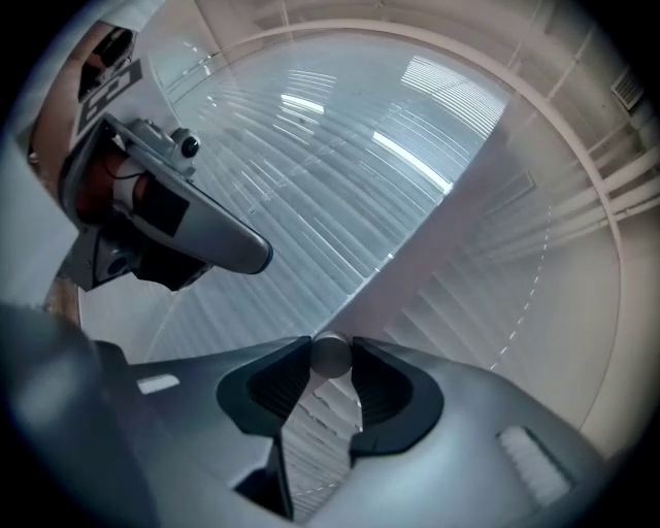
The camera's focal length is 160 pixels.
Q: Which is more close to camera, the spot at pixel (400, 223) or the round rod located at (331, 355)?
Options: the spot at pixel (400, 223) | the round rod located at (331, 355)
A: the round rod located at (331, 355)
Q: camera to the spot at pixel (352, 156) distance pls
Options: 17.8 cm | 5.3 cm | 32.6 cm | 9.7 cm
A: 17.8 cm
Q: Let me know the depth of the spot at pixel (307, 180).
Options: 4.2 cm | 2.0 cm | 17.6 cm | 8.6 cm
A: 17.6 cm
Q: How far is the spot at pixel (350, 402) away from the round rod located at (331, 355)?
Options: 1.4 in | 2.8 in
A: 2.8 in
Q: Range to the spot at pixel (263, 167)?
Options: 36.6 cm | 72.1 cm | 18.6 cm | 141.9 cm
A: 18.6 cm
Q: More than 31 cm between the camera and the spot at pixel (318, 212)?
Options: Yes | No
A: No
